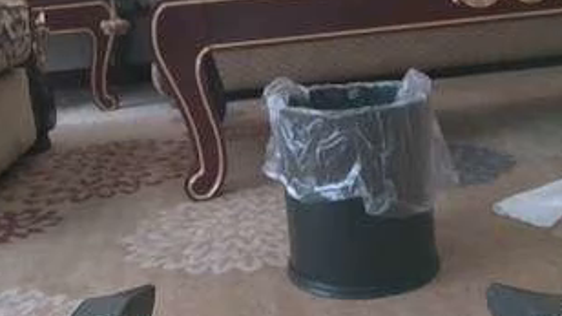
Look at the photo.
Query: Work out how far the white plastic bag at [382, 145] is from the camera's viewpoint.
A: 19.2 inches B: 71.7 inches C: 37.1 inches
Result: C: 37.1 inches
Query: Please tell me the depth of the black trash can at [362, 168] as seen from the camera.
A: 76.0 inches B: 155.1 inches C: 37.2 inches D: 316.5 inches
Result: C: 37.2 inches
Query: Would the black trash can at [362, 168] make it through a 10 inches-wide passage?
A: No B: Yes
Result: B: Yes
